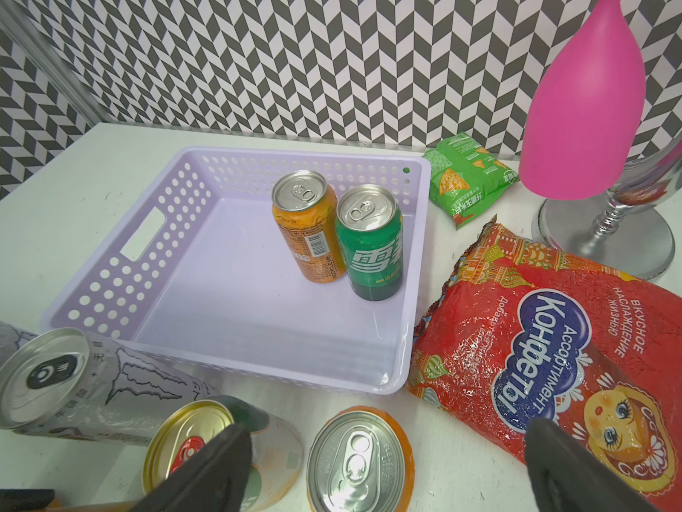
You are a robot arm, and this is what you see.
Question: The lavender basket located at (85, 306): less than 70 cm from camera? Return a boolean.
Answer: True

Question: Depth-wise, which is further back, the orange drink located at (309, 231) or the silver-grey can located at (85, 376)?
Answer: Farther: the orange drink

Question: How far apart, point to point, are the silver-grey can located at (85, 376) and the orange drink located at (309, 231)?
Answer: Roughly 18.1 cm in a straight line.

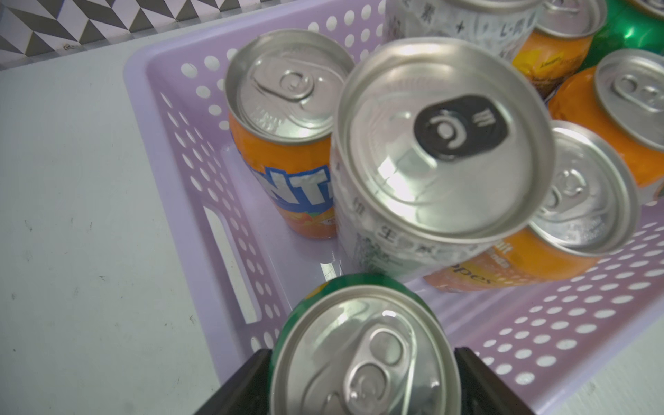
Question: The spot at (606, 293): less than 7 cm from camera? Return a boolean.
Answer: False

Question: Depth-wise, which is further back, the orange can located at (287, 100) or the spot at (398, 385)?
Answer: Farther: the orange can located at (287, 100)

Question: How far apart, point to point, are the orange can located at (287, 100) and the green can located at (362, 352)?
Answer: Roughly 9.0 cm in a straight line.

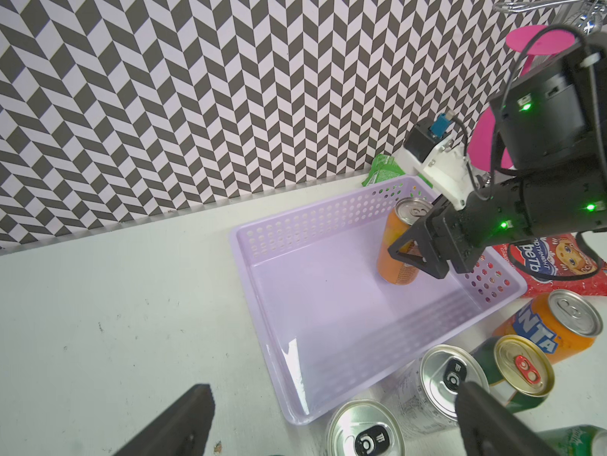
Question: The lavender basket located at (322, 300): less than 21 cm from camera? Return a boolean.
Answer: False

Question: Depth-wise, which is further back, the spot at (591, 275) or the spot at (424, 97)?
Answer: Farther: the spot at (424, 97)

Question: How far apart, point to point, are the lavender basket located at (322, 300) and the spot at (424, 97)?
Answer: Roughly 45.8 cm in a straight line.

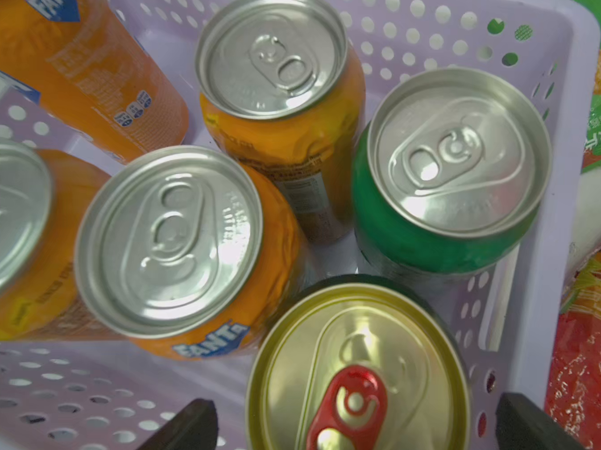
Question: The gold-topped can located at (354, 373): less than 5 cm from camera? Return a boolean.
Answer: False

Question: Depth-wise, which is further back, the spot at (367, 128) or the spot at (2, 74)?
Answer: Farther: the spot at (2, 74)

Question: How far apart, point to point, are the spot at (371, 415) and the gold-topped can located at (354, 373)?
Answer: Roughly 1.0 cm in a straight line.

